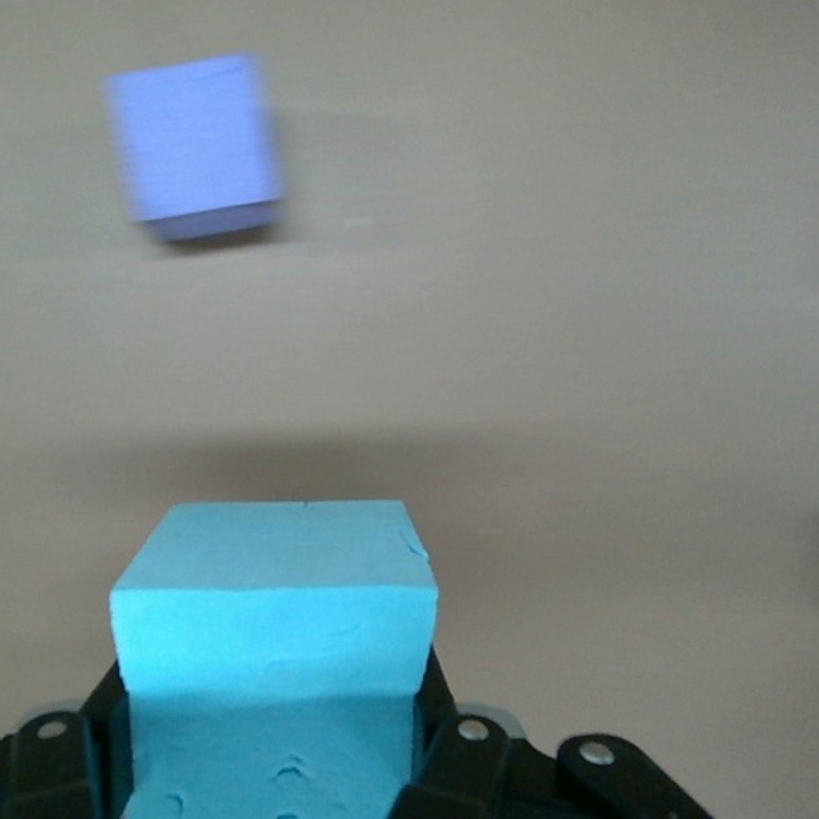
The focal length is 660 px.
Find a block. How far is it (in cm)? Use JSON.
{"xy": [273, 623], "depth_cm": 12.4}
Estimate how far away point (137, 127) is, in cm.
26.5
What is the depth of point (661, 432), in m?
0.361
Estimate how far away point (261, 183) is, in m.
0.269
